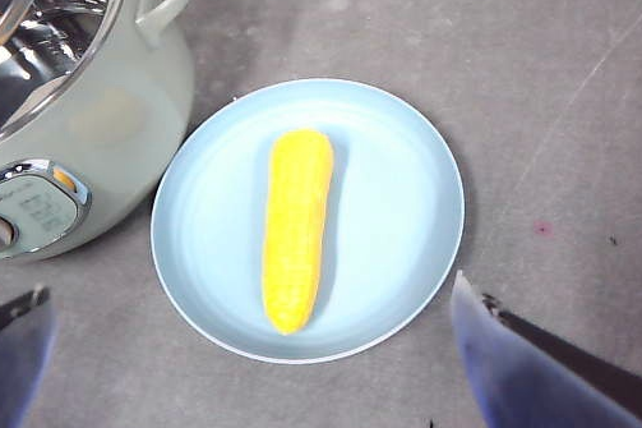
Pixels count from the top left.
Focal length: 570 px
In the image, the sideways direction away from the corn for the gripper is left.
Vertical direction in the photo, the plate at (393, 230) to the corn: up.
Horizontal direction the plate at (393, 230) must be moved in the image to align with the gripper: left.
